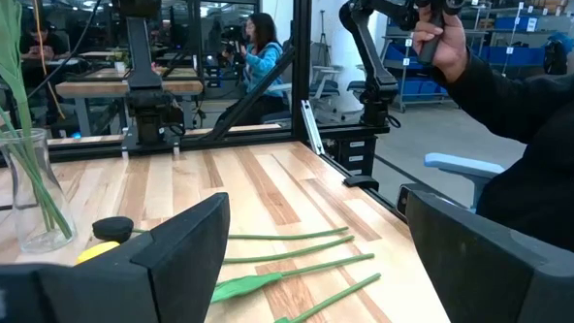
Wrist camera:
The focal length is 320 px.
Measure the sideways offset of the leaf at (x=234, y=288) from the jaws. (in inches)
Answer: Left: 3.0 inches.
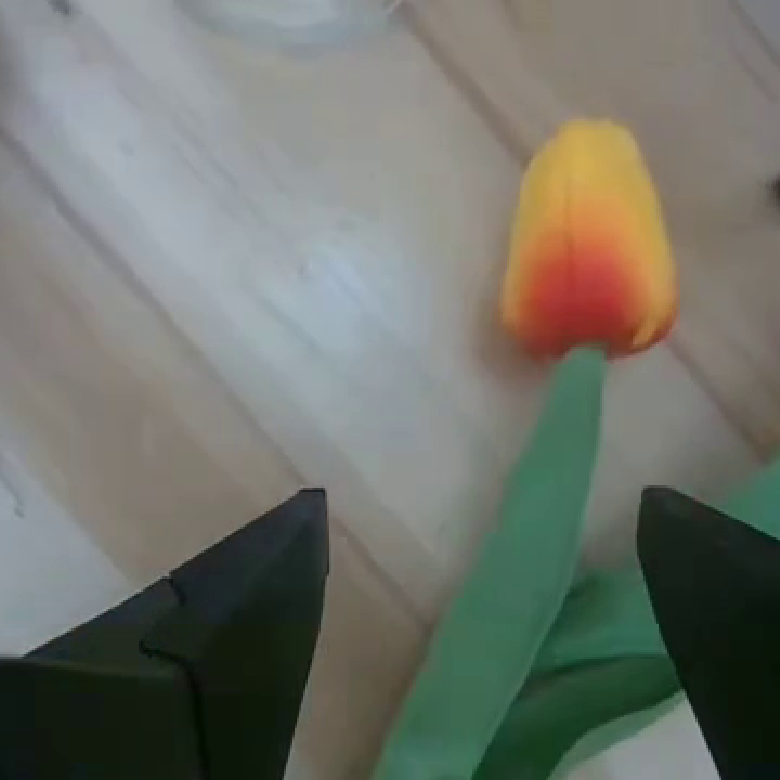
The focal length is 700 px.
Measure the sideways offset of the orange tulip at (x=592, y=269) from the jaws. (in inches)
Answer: Right: 0.7 inches.
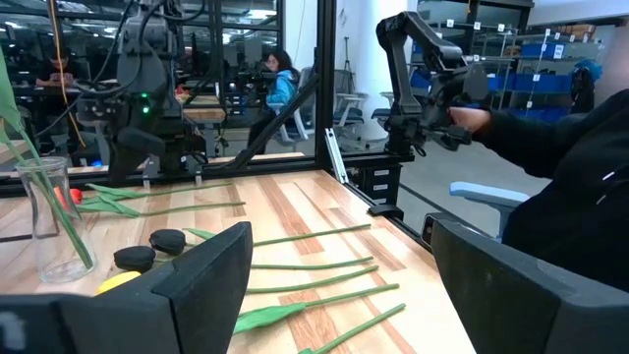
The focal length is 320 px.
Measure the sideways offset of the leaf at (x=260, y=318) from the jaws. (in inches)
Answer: Left: 2.8 inches.
